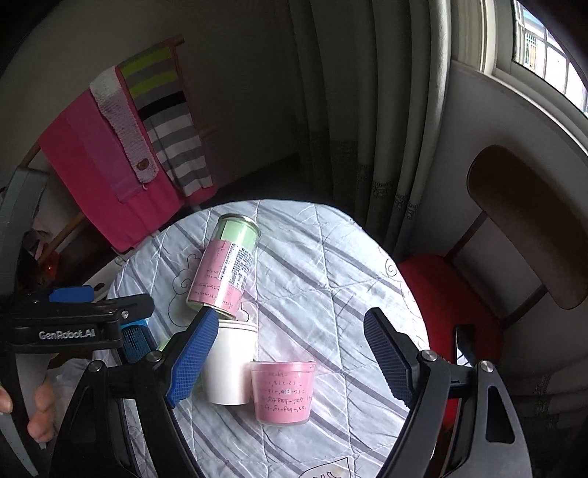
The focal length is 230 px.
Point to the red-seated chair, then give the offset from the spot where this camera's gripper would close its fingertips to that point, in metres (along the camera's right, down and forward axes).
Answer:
(441, 291), offset (0.419, 0.072, 0.392)

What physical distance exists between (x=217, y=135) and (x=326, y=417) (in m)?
1.270

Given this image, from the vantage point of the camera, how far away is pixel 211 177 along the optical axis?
998 mm

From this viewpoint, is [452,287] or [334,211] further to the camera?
[452,287]

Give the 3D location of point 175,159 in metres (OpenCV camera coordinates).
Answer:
(-0.490, -0.399, 0.828)

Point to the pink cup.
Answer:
(282, 392)

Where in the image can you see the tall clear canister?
[224, 267]

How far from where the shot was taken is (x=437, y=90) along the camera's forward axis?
335 mm

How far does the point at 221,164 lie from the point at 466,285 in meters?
1.297

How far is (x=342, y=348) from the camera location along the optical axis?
24.2cm

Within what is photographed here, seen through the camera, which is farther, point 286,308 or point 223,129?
point 223,129

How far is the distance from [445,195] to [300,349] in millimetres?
639

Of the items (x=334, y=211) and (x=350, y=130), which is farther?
(x=350, y=130)

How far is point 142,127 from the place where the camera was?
0.664 meters

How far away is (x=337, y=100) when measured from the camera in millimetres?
713

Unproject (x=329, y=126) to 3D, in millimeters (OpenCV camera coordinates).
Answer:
(169, -530, 847)

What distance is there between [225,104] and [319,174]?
63.6 centimetres

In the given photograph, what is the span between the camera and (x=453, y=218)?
1.879 feet

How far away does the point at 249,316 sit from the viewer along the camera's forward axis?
284 millimetres

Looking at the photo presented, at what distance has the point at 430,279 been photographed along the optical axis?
54.6 cm

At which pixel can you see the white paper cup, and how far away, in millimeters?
(230, 362), 206 millimeters
